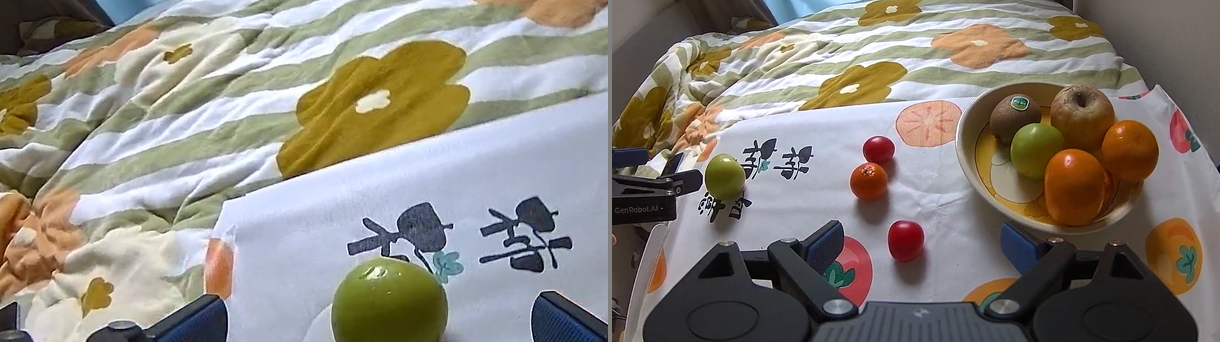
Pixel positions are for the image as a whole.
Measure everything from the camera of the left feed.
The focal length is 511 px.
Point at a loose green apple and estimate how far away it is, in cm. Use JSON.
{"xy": [389, 317], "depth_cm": 21.8}
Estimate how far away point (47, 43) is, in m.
1.24
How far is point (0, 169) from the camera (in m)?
0.74
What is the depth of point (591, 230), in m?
0.27
